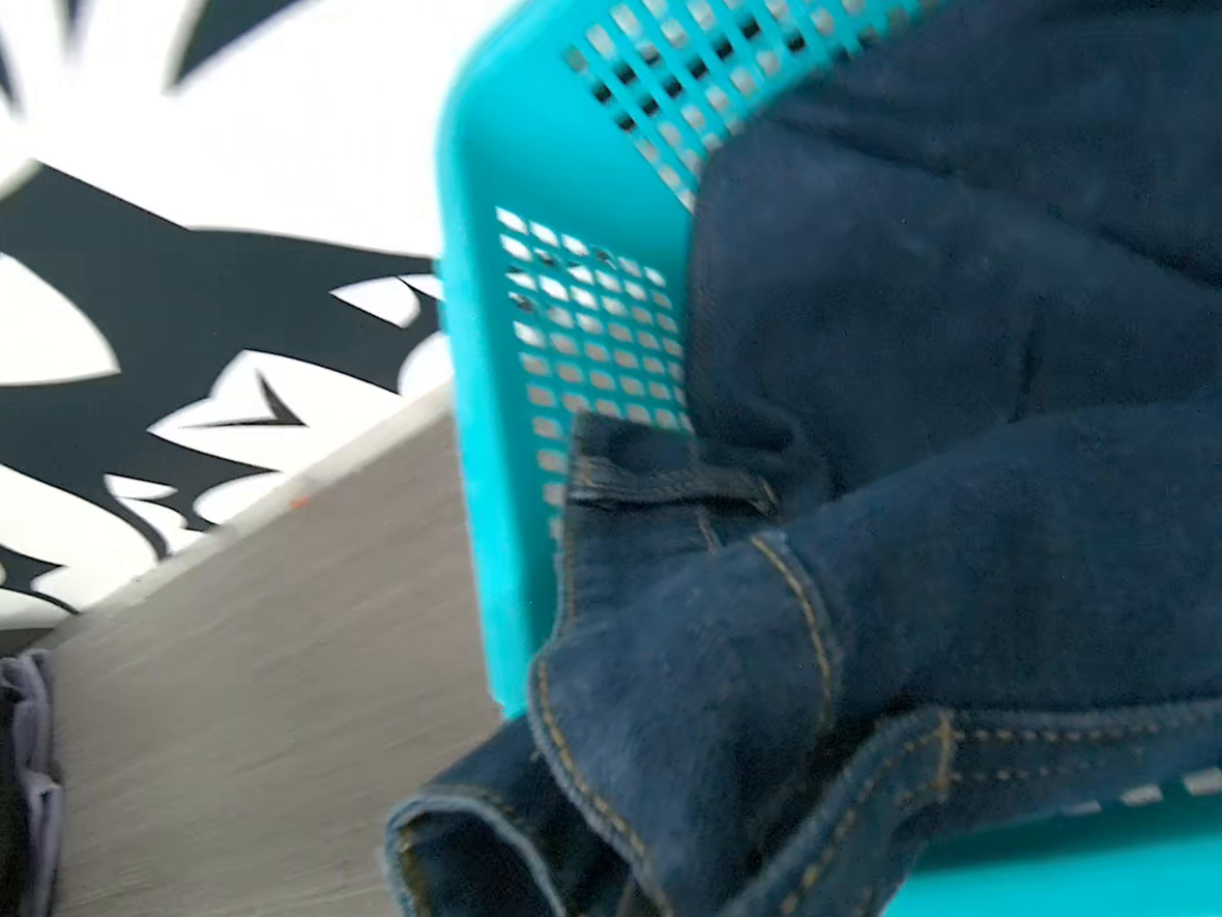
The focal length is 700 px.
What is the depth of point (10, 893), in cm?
50.5
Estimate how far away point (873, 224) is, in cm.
21.9
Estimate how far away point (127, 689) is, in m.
0.555
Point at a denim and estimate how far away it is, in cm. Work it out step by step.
Location: (1180, 284)
Endpoints: (820, 78), (1212, 764)
Size in the image = √((1212 - 820)² + (764 - 78)²) = 790 px
Physical size ≈ 21.6 cm
Distance = focal length · physical size / size in the image = 700 · 21.6 / 790 = 19.1 cm
